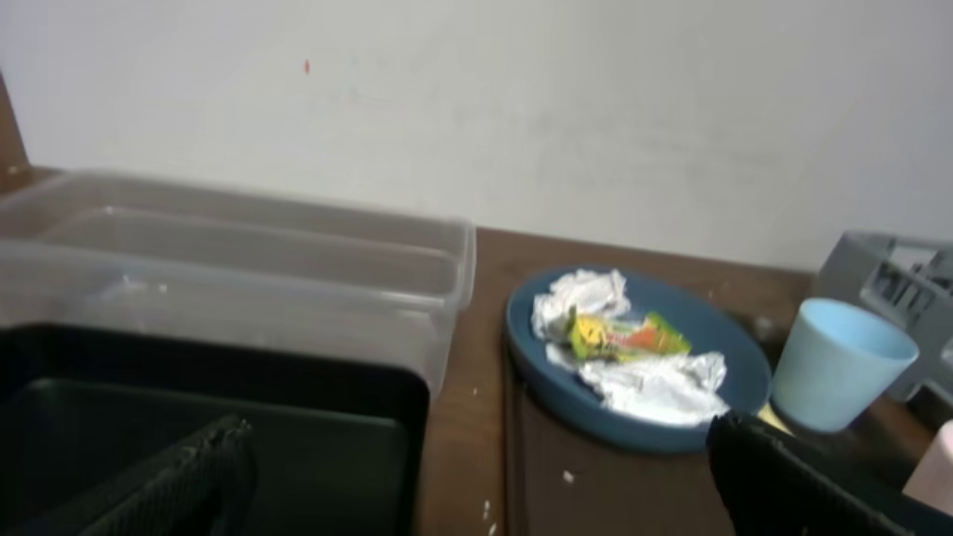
**does the small light blue plastic cup fall within 80cm of gripper tips
Yes or no?**
yes

**How deep is the black tray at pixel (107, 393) relative to the fingertips, in the gripper's pointing direction? Tell me briefly.**
17.5cm ahead.

**Relative to my fingertips, how far to the side is the black tray? Tell me briefly.**
It comes to 24.5cm left.

